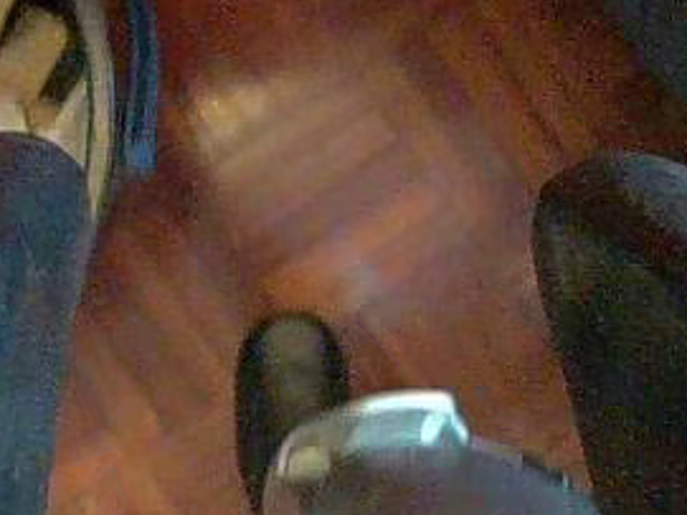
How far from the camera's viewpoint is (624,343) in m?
0.090

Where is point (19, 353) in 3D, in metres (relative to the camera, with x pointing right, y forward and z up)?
(-0.022, 0.069, -0.007)

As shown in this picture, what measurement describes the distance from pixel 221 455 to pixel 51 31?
301 mm

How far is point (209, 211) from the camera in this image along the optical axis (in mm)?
630

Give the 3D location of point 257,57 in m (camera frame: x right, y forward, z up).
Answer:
(-0.055, 0.628, 0.125)

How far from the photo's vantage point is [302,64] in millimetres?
632

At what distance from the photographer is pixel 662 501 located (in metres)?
0.084

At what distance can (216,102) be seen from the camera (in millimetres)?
627

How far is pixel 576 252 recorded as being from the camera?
3.89 inches

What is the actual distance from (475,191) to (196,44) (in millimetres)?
197

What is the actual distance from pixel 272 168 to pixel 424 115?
0.331 feet

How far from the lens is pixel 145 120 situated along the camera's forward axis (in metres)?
0.369

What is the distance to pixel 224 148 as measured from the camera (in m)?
0.629

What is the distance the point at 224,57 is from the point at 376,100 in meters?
0.099

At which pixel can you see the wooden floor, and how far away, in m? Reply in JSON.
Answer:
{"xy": [389, 145], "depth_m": 0.640}
